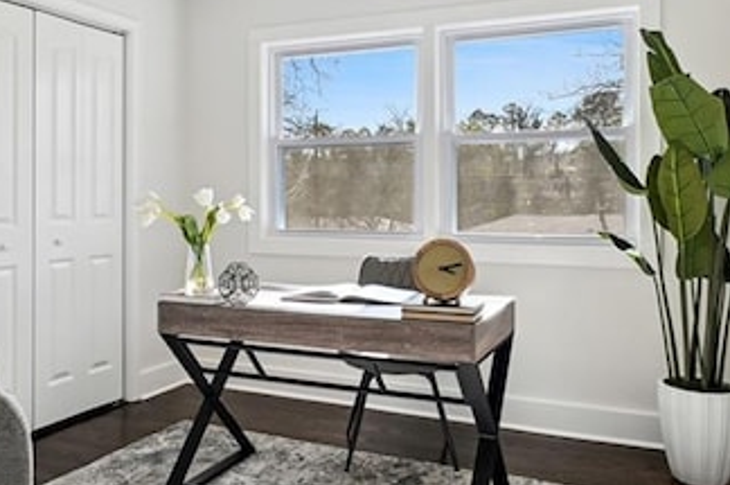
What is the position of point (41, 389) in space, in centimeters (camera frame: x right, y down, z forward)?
(-166, 74, 367)

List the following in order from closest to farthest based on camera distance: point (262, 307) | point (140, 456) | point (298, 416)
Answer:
point (262, 307), point (140, 456), point (298, 416)

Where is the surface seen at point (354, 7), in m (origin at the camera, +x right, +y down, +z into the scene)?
(-0.06, -1.39, 4.04)

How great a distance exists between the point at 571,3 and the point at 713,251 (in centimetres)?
146

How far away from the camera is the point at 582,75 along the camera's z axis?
11.9 ft

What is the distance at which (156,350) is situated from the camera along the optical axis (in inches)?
173

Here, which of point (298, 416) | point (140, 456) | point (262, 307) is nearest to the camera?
point (262, 307)

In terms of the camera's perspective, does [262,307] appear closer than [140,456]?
Yes

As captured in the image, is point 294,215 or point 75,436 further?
point 294,215

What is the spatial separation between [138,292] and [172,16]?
5.74ft

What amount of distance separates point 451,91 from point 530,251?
0.99 meters

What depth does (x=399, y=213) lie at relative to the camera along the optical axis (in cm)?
408

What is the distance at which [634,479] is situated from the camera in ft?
10.1

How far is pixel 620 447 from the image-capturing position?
3.47m

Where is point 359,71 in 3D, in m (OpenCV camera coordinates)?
(-0.03, -1.04, 4.16)

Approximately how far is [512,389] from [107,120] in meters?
2.70

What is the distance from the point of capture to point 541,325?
368 centimetres

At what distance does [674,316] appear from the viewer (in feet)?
11.2

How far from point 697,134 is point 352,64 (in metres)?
2.17

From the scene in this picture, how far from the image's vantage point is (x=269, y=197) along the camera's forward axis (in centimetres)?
443

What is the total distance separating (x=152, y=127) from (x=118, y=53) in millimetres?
485

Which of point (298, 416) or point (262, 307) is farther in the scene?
point (298, 416)

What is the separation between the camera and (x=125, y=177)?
4.14m
